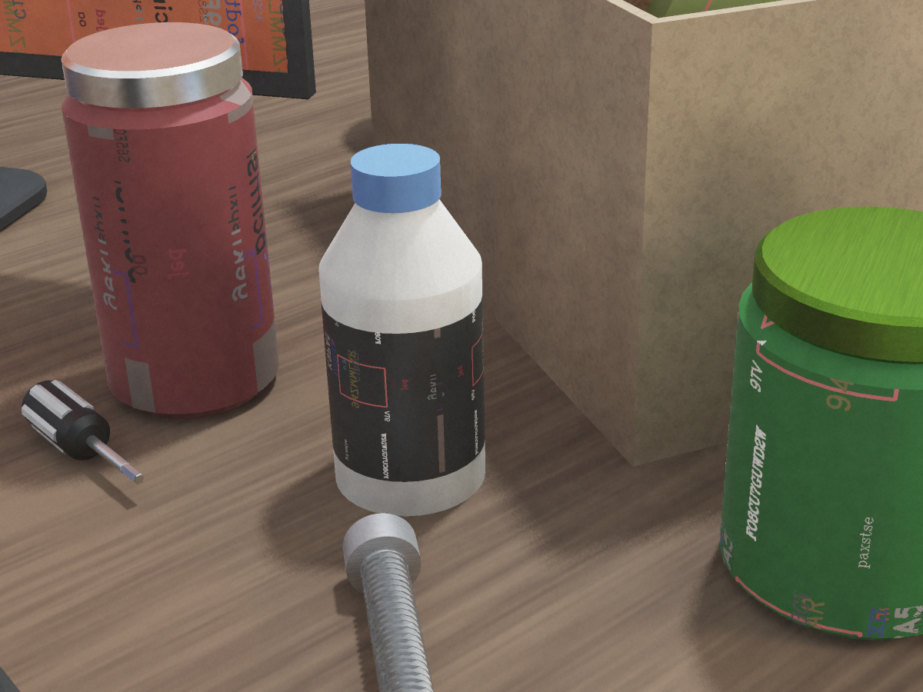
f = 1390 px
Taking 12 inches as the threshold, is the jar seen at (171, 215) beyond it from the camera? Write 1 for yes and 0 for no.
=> 1
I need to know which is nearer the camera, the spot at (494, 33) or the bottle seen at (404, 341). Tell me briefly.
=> Closer: the bottle seen at (404, 341)
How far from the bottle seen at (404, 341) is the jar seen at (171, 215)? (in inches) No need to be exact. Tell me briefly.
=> 4 inches or so.
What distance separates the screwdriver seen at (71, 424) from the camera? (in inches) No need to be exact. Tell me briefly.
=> The depth is 21 inches.
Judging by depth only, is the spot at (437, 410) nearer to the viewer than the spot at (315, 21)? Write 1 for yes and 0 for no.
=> 1
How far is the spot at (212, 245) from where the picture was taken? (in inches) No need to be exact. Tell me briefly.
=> 21 inches.
